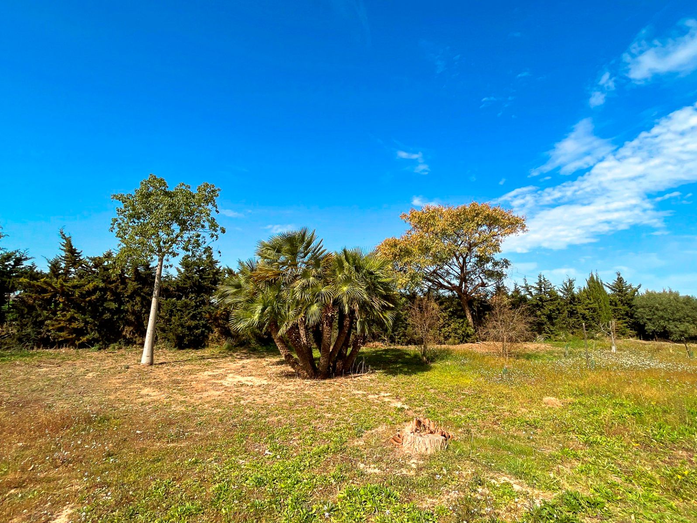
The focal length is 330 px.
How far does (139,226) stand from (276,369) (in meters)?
7.70

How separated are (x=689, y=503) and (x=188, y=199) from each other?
49.8ft

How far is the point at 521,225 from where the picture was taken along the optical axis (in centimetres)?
1961

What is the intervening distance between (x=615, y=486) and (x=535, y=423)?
7.81 ft

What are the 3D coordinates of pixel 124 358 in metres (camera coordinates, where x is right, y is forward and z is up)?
(-9.38, 14.44, -4.12)

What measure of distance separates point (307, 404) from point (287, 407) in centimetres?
53

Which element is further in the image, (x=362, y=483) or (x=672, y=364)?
(x=672, y=364)

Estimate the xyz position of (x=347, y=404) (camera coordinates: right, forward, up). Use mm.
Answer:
(3, 8043, -3465)

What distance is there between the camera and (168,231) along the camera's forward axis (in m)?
13.4

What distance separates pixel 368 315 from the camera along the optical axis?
1096 cm

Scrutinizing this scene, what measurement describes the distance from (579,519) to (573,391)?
623 cm

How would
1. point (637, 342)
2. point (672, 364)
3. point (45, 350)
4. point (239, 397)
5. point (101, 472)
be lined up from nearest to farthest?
point (101, 472) → point (239, 397) → point (672, 364) → point (45, 350) → point (637, 342)

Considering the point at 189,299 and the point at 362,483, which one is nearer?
the point at 362,483

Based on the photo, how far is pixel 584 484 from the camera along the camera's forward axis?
400cm

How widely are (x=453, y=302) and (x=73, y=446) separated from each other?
18834 millimetres

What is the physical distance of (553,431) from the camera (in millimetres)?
5866

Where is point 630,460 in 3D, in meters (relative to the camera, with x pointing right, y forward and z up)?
(4.09, 4.62, -2.89)

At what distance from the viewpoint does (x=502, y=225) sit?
1945 cm

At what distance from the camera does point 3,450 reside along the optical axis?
530cm

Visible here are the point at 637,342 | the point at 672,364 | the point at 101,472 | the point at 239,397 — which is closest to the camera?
the point at 101,472

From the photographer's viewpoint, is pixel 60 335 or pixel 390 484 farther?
pixel 60 335

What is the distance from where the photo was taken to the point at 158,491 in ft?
13.3

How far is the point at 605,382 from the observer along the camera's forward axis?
29.3 ft
